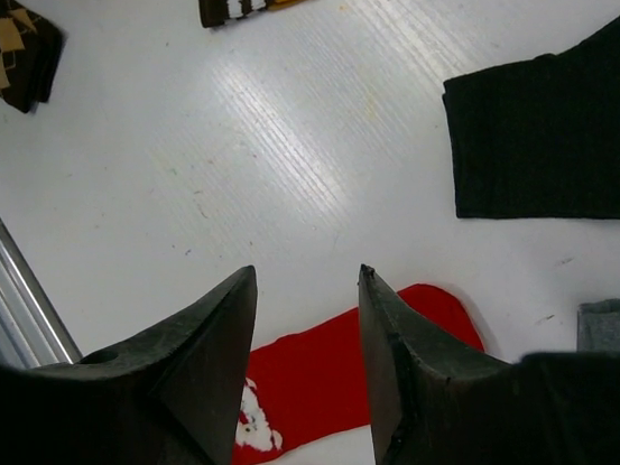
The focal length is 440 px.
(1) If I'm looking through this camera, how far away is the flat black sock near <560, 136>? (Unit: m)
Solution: 0.240 metres
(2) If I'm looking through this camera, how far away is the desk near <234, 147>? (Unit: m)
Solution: 0.342 metres
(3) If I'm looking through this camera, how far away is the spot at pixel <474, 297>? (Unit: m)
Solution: 0.278 metres
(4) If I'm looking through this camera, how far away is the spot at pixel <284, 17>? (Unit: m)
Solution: 0.311 metres
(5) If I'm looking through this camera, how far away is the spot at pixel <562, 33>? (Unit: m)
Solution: 0.240 metres
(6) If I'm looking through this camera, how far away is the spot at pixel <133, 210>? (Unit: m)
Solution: 0.395 metres
